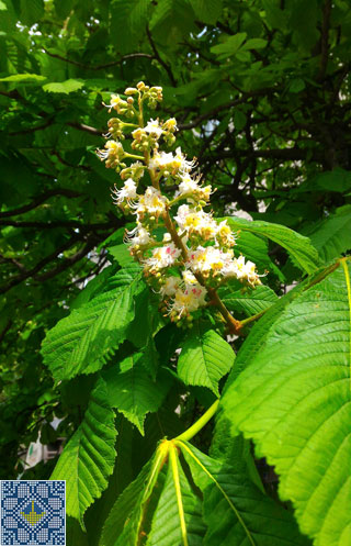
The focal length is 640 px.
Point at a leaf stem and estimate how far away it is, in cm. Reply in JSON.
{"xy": [199, 423], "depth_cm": 41.5}
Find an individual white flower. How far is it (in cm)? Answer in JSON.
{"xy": [208, 259], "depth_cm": 46.5}
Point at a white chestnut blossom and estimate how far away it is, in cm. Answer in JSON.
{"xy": [170, 162], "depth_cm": 48.1}
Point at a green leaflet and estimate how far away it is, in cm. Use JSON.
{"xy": [88, 455], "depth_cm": 48.7}
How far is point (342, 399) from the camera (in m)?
0.32
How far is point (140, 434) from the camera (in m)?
0.53
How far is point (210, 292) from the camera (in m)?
0.47
